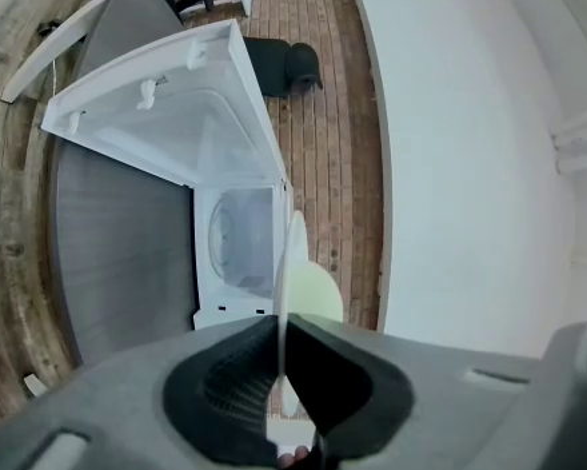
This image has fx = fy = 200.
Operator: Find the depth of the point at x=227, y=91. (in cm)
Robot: About 13.5 cm
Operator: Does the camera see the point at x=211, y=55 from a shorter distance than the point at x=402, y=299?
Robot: Yes
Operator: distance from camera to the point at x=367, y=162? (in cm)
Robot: About 90.4 cm
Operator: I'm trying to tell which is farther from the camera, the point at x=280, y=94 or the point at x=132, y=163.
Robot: The point at x=280, y=94
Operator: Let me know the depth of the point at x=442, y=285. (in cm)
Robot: About 81.7 cm
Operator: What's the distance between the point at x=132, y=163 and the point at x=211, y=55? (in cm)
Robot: About 26.4 cm
